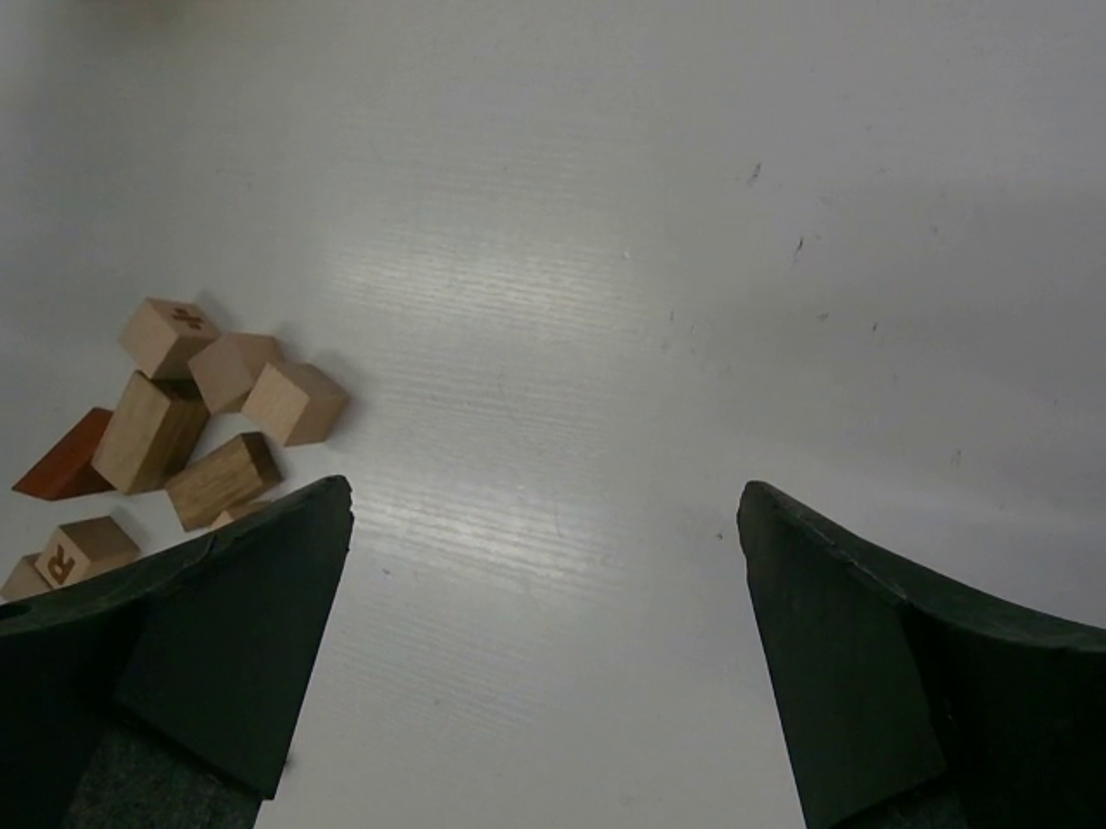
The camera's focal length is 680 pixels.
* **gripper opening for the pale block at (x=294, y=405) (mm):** 39
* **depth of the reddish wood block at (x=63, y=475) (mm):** 356
